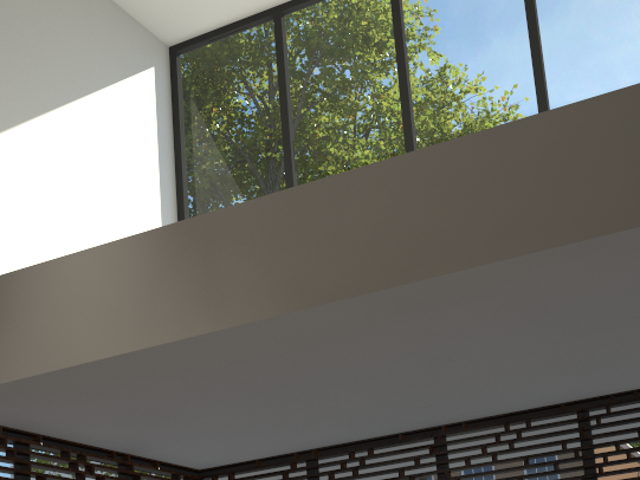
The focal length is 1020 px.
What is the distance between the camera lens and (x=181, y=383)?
15.4ft

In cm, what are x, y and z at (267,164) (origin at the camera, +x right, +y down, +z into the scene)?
(-34, -48, 717)

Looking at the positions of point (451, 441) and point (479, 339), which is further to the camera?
point (451, 441)

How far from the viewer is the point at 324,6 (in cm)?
736

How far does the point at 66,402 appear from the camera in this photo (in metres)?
4.85

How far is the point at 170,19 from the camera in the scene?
7.61 meters

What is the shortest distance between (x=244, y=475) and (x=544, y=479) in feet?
6.56

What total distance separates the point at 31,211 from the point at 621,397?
346 centimetres

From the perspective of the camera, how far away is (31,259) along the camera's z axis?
590cm

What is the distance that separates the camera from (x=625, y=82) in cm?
612

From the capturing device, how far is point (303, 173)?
23.0ft

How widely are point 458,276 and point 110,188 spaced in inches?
142

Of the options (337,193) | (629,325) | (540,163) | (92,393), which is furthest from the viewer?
(92,393)

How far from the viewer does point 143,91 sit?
743 cm

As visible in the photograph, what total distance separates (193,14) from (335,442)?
10.6ft

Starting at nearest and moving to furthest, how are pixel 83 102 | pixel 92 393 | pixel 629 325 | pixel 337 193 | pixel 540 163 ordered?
1. pixel 540 163
2. pixel 337 193
3. pixel 629 325
4. pixel 92 393
5. pixel 83 102

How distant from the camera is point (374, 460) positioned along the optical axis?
6076mm

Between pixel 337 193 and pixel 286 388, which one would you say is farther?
pixel 286 388

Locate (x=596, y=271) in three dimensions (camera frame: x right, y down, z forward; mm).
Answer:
(1007, 110, 3714)

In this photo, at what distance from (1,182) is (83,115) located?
1.00m

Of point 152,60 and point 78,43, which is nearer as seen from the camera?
point 78,43

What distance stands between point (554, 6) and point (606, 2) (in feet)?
1.05

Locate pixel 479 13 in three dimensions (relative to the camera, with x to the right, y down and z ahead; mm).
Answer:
(1009, -1381, 6752)
